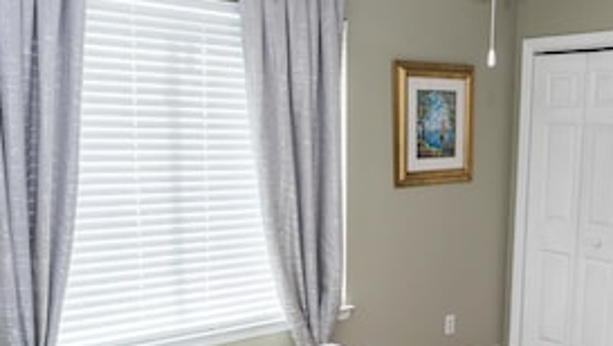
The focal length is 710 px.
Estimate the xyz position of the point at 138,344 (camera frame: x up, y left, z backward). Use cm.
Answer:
(-74, 70, -318)

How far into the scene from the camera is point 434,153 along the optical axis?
3.99 meters

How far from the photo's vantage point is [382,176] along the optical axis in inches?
150

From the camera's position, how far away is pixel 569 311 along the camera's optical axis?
4.06 m

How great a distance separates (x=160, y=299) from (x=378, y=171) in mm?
1277

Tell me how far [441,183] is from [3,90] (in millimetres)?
2234

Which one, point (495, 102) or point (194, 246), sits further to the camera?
point (495, 102)

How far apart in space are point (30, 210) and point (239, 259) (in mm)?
944

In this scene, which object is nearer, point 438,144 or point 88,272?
point 88,272

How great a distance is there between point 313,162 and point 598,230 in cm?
173

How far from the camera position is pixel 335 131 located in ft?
11.3

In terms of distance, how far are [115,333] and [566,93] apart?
274 cm

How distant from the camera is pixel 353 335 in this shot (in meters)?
3.75

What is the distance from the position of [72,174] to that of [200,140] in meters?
0.61

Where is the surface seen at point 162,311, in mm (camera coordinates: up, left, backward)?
(-618, 615, -3269)

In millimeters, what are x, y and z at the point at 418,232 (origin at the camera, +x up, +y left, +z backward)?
(-337, -642, -3976)

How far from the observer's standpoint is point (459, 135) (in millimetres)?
4082

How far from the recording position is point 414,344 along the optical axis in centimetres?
401

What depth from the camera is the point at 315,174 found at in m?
3.47

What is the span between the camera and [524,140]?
429 cm

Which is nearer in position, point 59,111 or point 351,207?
point 59,111
